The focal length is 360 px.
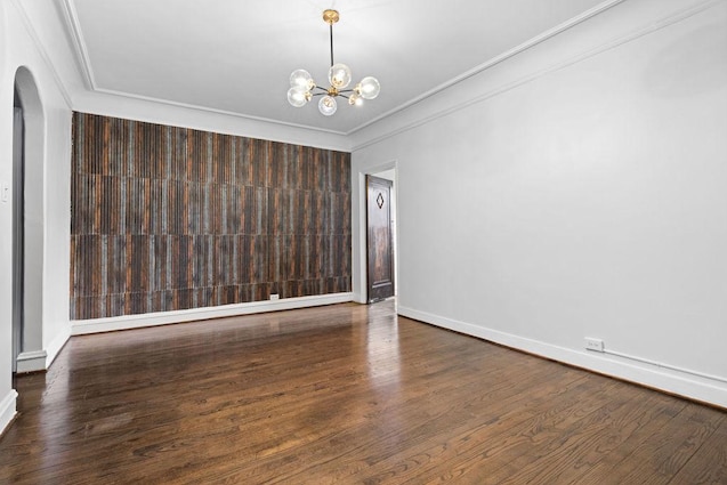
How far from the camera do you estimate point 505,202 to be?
397 cm

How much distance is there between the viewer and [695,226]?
259cm

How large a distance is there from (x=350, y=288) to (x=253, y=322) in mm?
2077

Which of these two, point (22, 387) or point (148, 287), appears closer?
point (22, 387)

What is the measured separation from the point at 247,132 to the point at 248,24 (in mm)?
2645

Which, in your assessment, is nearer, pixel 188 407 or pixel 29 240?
pixel 188 407

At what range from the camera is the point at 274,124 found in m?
5.87

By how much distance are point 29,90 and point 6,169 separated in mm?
1093

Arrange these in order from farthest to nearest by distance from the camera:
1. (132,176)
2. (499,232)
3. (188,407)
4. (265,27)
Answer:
(132,176) > (499,232) > (265,27) > (188,407)

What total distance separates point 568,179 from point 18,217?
506 centimetres

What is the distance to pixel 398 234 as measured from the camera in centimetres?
560

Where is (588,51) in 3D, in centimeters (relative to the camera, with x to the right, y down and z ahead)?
(198, -168, 317)

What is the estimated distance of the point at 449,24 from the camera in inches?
127

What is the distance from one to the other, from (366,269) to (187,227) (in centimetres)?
300

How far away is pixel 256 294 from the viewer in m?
5.75

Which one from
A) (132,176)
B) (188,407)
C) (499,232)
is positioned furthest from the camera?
(132,176)

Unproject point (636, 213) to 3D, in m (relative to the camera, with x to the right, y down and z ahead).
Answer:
(2.20, -0.23, 2.90)

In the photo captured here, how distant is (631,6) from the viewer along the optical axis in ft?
9.37

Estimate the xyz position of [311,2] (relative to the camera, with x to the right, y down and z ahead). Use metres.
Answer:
(-0.42, -1.92, 2.89)

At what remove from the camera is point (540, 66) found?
3556mm

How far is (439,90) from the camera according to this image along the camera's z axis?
458 centimetres

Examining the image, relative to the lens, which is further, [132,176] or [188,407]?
[132,176]

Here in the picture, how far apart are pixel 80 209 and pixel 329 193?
357cm
